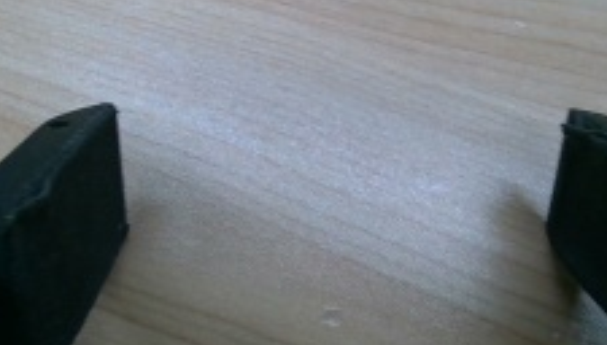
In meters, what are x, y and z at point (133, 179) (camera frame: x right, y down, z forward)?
(-0.030, 0.001, 0.105)

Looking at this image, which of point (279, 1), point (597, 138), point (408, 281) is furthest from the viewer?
point (279, 1)

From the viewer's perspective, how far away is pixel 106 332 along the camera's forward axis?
0.310ft

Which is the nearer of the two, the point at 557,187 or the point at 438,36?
the point at 557,187

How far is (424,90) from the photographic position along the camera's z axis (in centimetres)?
11.4

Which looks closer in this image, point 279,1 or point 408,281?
point 408,281

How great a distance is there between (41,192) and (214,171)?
0.141 ft

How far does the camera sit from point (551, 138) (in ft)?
0.362

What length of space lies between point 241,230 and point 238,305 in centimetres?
1.3

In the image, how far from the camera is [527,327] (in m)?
0.097

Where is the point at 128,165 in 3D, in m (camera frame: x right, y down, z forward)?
(-0.032, -0.001, 0.106)

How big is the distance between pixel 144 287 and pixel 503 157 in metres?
0.067

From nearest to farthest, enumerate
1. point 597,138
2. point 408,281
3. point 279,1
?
point 597,138
point 408,281
point 279,1

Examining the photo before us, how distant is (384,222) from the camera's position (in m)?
0.103

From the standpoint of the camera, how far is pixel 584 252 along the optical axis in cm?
8.3

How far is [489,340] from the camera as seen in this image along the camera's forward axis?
0.096m

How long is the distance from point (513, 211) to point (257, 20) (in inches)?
2.44

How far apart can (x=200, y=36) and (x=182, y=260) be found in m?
0.046

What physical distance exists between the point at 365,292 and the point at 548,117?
0.162 ft

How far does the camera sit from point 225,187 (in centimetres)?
10.5

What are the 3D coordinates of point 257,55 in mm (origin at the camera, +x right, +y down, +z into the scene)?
(-9, -24, 116)

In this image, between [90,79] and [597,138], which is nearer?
[597,138]

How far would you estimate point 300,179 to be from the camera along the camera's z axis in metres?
0.106
